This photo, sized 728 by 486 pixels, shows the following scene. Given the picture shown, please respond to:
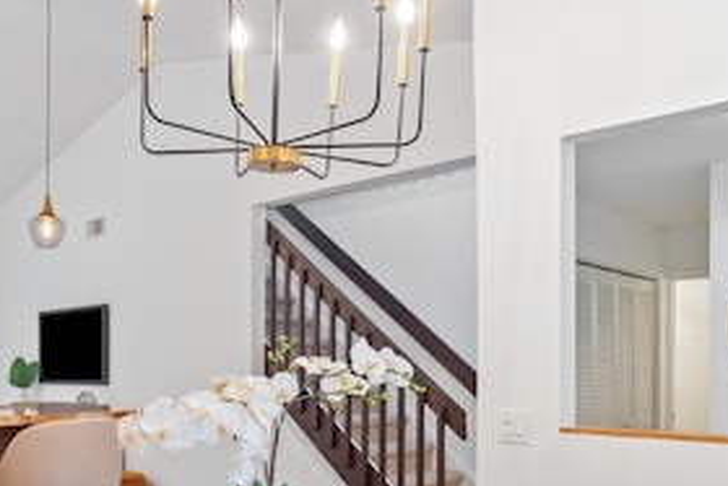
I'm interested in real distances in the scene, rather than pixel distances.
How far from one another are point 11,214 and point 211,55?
3.21 m

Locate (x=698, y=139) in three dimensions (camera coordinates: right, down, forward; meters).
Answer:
(1.56, -0.46, 4.23)

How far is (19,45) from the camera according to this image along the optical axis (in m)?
5.55

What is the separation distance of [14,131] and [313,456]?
12.5 ft

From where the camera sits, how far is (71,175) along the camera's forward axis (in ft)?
22.5

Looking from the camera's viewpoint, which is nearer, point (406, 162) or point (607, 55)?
point (607, 55)

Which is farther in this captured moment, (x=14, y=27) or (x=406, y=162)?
(x=14, y=27)

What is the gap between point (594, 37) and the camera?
3.05 m

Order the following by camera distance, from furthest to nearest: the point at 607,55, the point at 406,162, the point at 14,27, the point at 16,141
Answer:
1. the point at 16,141
2. the point at 14,27
3. the point at 406,162
4. the point at 607,55

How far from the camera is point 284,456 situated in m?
4.89

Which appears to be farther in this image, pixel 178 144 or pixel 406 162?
pixel 178 144

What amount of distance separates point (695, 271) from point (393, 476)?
2881mm

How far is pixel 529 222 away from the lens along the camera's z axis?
3.08 m

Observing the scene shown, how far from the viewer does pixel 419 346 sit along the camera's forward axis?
5.61 metres

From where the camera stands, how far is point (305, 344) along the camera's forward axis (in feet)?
18.1

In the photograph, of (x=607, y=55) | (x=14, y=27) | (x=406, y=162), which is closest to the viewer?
(x=607, y=55)

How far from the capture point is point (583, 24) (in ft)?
10.1

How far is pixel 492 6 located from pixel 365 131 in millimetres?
1553

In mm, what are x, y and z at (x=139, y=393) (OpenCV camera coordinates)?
(-1726, 1154, 5999)

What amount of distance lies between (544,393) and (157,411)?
73.2 inches

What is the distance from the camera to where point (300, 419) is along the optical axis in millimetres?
4871

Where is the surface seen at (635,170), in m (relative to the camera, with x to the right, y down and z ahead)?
(1.44, -0.36, 4.75)

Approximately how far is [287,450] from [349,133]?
6.37ft
